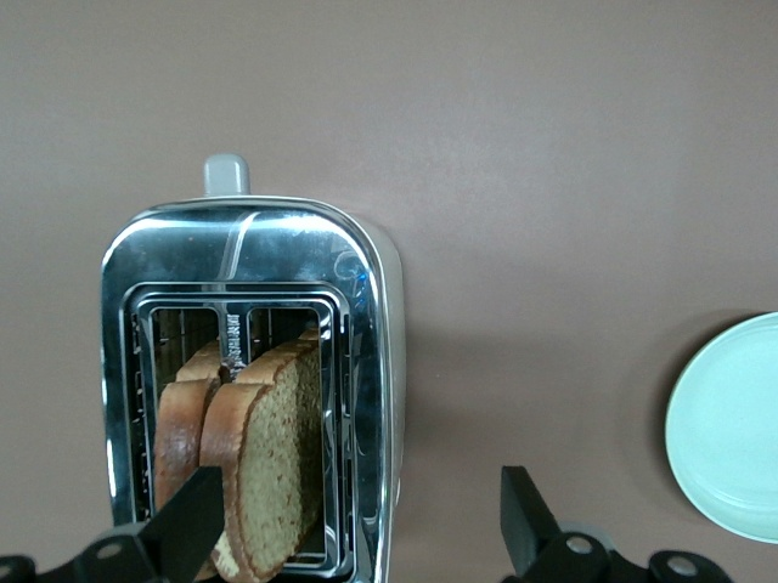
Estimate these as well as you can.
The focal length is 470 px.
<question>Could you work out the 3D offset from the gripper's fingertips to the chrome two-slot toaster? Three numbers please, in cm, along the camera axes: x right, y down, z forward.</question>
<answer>[-6.2, -7.5, 6.8]</answer>
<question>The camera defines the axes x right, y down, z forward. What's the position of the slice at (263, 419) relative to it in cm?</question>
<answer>[-6.0, 5.7, 21.8]</answer>
